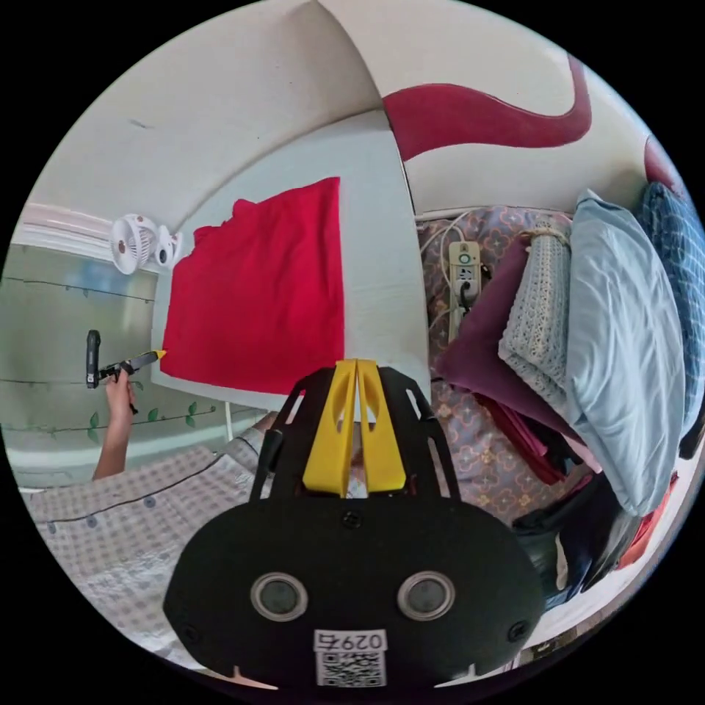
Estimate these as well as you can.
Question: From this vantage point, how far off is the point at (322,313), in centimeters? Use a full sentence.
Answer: The point at (322,313) sits 26.3 cm from the camera.

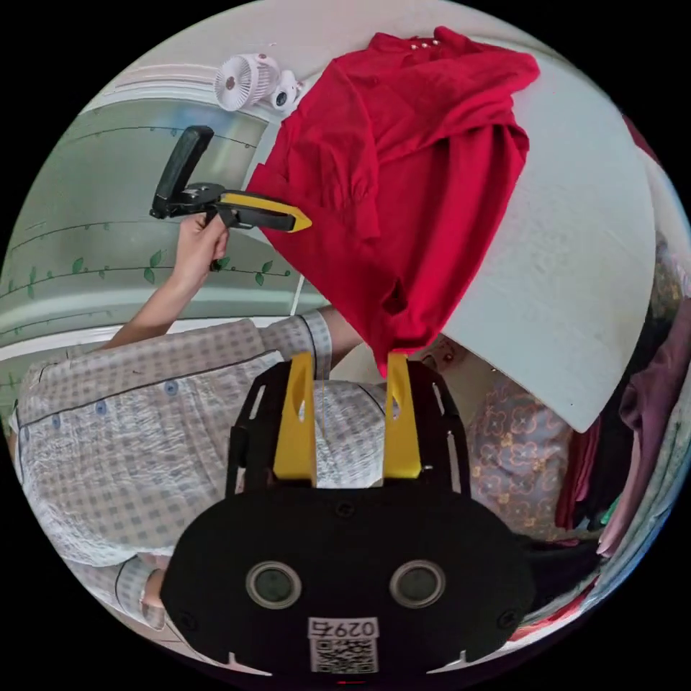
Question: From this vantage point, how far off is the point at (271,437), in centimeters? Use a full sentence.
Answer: The point at (271,437) sits 7.0 cm from the camera.

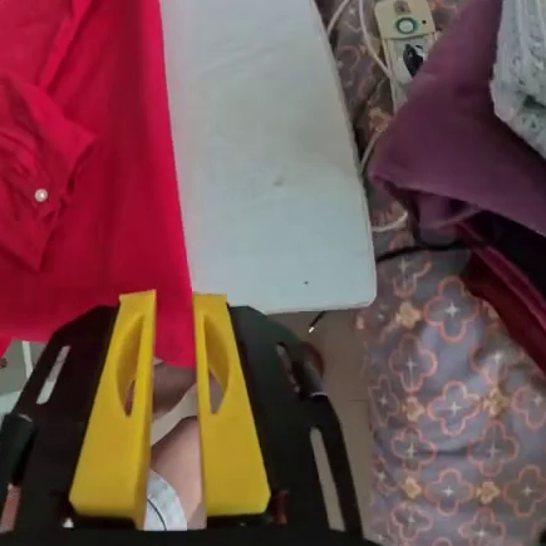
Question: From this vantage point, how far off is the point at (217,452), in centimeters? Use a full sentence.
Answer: The point at (217,452) sits 6.6 cm from the camera.

